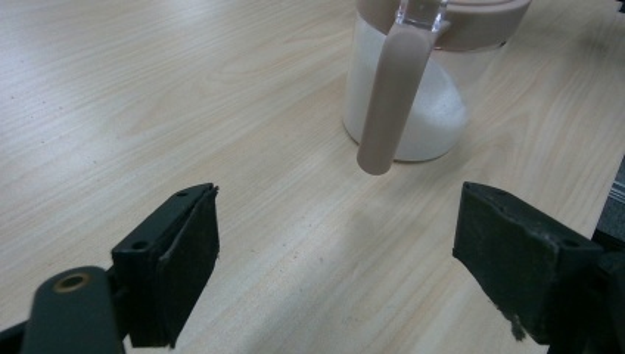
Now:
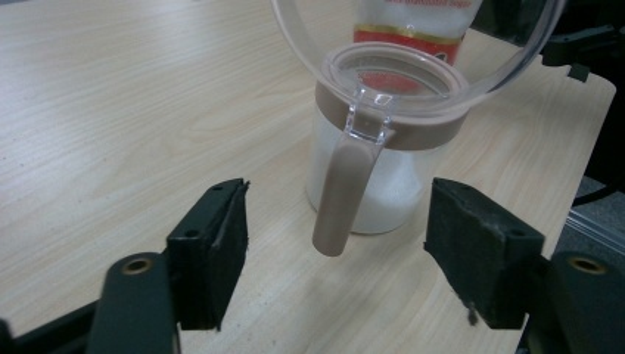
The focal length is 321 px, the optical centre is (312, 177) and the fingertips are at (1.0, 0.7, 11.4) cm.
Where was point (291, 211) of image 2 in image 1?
[329, 143]
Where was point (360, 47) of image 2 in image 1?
out of view
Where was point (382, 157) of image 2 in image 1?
[432, 61]
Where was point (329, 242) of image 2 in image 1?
[375, 158]
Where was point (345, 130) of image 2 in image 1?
[396, 22]
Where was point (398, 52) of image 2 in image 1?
out of view
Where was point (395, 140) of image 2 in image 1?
[450, 34]
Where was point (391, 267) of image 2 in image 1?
[437, 193]
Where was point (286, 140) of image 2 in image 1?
[319, 80]
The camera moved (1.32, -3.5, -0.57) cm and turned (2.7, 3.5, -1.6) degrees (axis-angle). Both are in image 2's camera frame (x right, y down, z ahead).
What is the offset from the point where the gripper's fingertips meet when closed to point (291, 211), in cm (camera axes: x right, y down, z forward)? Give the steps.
In image 1: (329, 143)
Lens distortion: small
Without the rotation = (329, 143) rotated by (-2.7, -3.5, 1.6) degrees = (310, 158)
Disparity in y = 158 - 211 = -53 px
Pixels from centre = 158 - 177 = -19 px
Depth = (focal length × move down - pixels from centre × move ahead) / disparity = (321 × (-3.5) - (-19) × (-0.57)) / (-53) = (-1123.5 - 10.83) / (-53) = -1134.33 / (-53) = 21.4 cm
Right of the camera = (x - centre x) × depth / focal length = (291 - 312) × 21.4 / 321 = -1.4 cm
Down from the camera = (y - centre y) × depth / focal length = (211 - 177) × 21.4 / 321 = 2.3 cm
Offset = (right, down, depth) - fingertips = (-1.4, 2.3, 21.4) - (1.0, 0.7, 11.4) = (-2.4, 1.6, 10.0) cm
Between the fingers? no
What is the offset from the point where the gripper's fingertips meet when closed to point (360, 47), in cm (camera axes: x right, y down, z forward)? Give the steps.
In image 1: out of view, so can't triangulate
Estimated depth ≈ 18.4 cm
Right of the camera = (x - centre x) × depth / focal length = (360 - 312) × 18.4 / 321 = 2.8 cm
Down from the camera = (y - centre y) × depth / focal length = (47 - 177) × 18.4 / 321 = -7.5 cm
Offset = (right, down, depth) - fingertips = (2.8, -7.5, 18.4) - (1.0, 0.7, 11.4) = (1.8, -8.2, 7.0) cm
Between the fingers? no
